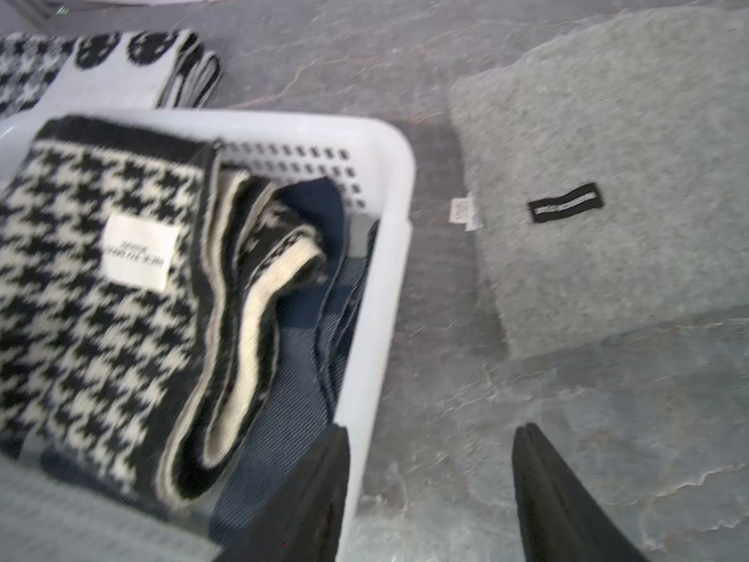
How far from the tips of my gripper is the black label at (556,208)?
[A] 90 millimeters
[B] 201 millimeters
[C] 135 millimeters
[D] 299 millimeters
=> B
How far from the tips of my gripper is the shallow whitish perforated plastic basket at (293,148)?
[A] 197 millimeters
[B] 842 millimeters
[C] 95 millimeters
[D] 408 millimeters
=> A
